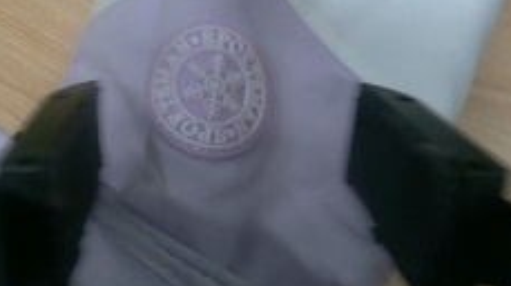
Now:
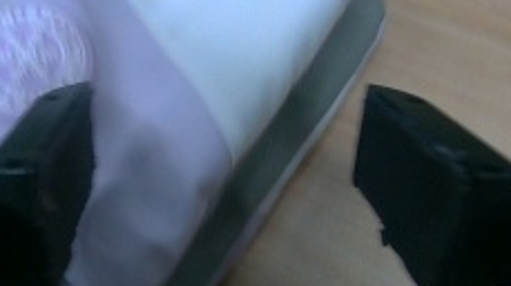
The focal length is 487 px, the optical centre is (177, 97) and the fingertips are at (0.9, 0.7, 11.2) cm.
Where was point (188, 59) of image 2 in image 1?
[360, 60]
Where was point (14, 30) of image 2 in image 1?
[196, 61]
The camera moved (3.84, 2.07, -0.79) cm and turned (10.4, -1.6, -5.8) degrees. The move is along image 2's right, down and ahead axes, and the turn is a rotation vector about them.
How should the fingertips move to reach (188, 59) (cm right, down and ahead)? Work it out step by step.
Same point in image 1: (360, 60)
Lens distortion: small
With the camera's turn undone = (360, 60) rotated by (-10.4, 1.6, 5.8) degrees = (375, 168)
Disparity in x = 375 - 188 = 187 px
Pixels from centre = 375 - 177 = 198 px
Depth = (focal length * move right - pixels from centre * move ahead) / disparity = (487 * 3.84 - 198 * (-0.79)) / 187 = (1870.08 - (-156.42)) / 187 = 2026.5 / 187 = 10.8 cm
Right of the camera = (x - centre x) * depth / focal length = (188 - 177) * 10.8 / 487 = 0.2 cm
Down from the camera = (y - centre y) * depth / focal length = (59 - 97) * 10.8 / 487 = -0.8 cm
Offset = (right, down, depth) - fingertips = (0.2, -0.8, 10.8) - (0.9, 0.7, 11.2) = (-0.7, -1.5, -0.4) cm
Is that point where the fingertips would close? maybe
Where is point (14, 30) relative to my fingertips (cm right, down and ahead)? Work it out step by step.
Same point in image 1: (196, 61)
Lens distortion: small
With the camera's turn undone = (196, 61) rotated by (-10.4, 1.6, 5.8) degrees = (209, 152)
Disparity in x = 209 - 14 = 195 px
Pixels from centre = 209 - 177 = 32 px
Depth = (focal length * move right - pixels from centre * move ahead) / disparity = (487 * 3.84 - 32 * (-0.79)) / 195 = (1870.08 - (-25.28)) / 195 = 1895.36 / 195 = 9.7 cm
Right of the camera = (x - centre x) * depth / focal length = (14 - 177) * 9.7 / 487 = -3.2 cm
Down from the camera = (y - centre y) * depth / focal length = (30 - 97) * 9.7 / 487 = -1.3 cm
Offset = (right, down, depth) - fingertips = (-3.2, -1.3, 9.7) - (0.9, 0.7, 11.2) = (-4.1, -2.0, -1.5) cm
Is that point where the fingertips would close? no
